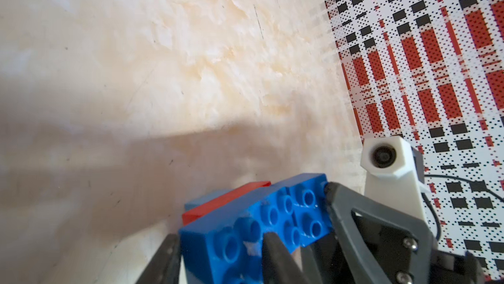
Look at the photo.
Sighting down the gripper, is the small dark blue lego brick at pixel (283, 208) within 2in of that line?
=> Yep
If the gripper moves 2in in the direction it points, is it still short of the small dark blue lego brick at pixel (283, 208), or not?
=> Nope
